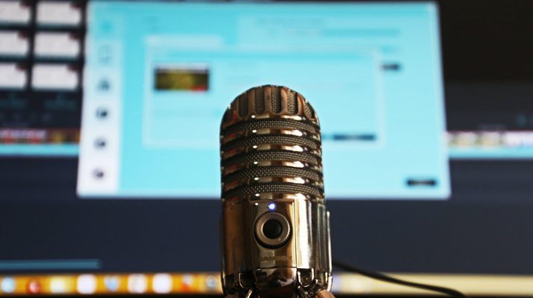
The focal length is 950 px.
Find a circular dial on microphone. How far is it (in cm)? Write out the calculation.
Pixel: (272, 229)
Endpoints: (257, 241), (287, 220)
Span in the image = √((287 - 257)² + (241 - 220)²) = 37 px
Real span ≈ 1.7 cm
Distance from the camera = focal length × real span / span in the image = 950 × 1.7 / 37 = 43.6 cm
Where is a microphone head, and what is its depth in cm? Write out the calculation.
Pixel: (270, 146)
Endpoints: (265, 86), (274, 198)
Span in the image = √((274 - 265)² + (198 - 86)²) = 112 px
Real span ≈ 5.4 cm
Distance from the camera = focal length × real span / span in the image = 950 × 5.4 / 112 = 45.8 cm
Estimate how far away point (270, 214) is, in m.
0.45
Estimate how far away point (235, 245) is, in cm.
45.5
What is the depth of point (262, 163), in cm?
45.2
